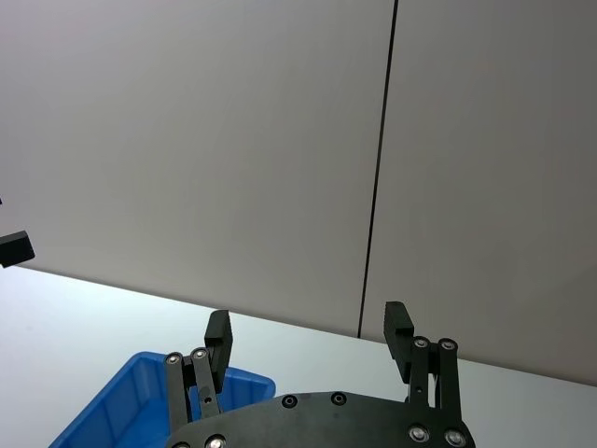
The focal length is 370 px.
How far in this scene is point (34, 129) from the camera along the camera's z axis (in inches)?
24.27

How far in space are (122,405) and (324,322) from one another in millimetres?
303

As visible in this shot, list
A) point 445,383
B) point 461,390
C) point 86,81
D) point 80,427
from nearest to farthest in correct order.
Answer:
1. point 445,383
2. point 80,427
3. point 461,390
4. point 86,81

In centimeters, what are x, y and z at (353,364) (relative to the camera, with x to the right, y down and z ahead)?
(8.0, 20.0, 52.4)

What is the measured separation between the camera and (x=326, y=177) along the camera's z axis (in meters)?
0.499

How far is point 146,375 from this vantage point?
0.436 m

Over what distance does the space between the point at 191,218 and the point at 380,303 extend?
32.3 centimetres

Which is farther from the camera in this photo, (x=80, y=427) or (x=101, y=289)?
(x=101, y=289)

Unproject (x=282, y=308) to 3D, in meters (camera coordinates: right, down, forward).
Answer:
(-0.025, 0.138, 0.604)

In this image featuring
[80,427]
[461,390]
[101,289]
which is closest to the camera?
[80,427]

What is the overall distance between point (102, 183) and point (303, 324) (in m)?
0.414

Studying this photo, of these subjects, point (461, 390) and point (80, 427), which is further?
point (461, 390)

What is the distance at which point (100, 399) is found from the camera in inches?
14.83

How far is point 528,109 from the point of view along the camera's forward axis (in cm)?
39.7

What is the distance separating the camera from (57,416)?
443mm

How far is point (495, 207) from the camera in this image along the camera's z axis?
444 mm

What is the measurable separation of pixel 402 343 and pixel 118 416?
0.381 meters

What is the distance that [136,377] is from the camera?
42.8cm

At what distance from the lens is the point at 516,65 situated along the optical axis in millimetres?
386

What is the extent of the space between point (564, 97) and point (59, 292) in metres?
0.799

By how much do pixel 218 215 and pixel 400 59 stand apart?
1.104ft

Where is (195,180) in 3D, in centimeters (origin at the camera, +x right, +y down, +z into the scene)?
(-15.7, -6.7, 56.5)

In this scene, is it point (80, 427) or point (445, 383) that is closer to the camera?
point (445, 383)
